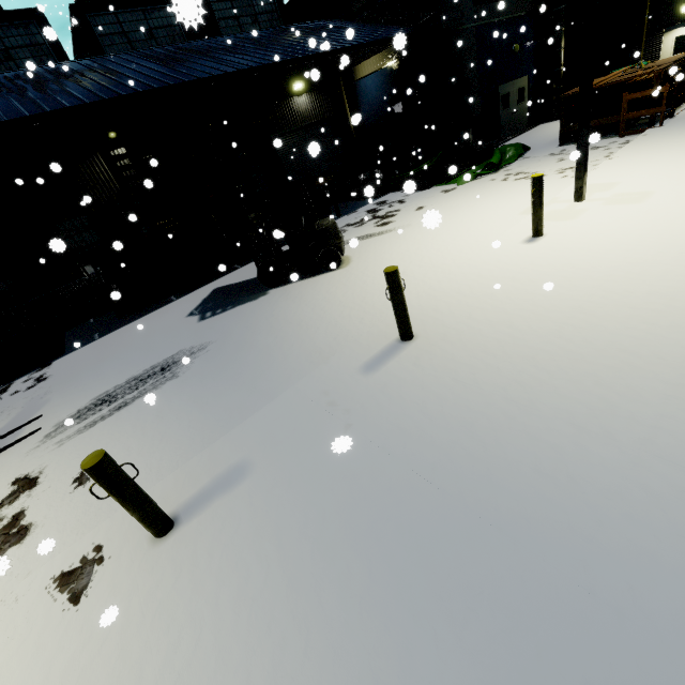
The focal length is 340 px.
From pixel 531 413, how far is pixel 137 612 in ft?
13.3

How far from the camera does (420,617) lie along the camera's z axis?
2.37m

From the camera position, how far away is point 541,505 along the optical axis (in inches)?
108

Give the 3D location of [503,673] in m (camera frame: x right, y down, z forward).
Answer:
(0.95, 1.96, 2.03)

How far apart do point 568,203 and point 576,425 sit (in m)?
6.90

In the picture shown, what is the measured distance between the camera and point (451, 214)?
10461 millimetres

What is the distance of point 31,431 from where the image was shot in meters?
6.57

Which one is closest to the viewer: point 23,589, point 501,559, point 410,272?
point 501,559

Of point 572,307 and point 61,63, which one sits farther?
point 61,63

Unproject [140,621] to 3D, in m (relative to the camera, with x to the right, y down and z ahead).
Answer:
(-1.71, 2.36, 2.90)

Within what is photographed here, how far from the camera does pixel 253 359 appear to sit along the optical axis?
6.51 metres

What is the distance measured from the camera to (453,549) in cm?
265

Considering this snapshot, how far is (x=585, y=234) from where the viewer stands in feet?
21.0

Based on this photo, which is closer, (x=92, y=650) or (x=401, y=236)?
(x=92, y=650)

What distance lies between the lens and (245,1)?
1861cm

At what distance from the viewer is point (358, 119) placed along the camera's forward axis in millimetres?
6227

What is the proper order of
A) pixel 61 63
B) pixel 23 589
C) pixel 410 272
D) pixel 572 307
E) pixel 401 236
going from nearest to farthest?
pixel 23 589, pixel 572 307, pixel 410 272, pixel 401 236, pixel 61 63

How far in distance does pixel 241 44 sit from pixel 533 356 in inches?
682

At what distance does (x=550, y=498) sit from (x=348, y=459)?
1.85 metres

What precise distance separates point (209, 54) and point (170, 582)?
55.4ft

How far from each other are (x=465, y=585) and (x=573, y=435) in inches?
66.2

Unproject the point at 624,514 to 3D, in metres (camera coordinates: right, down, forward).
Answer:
(2.07, 1.26, 2.51)

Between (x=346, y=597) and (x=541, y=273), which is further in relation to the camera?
(x=541, y=273)
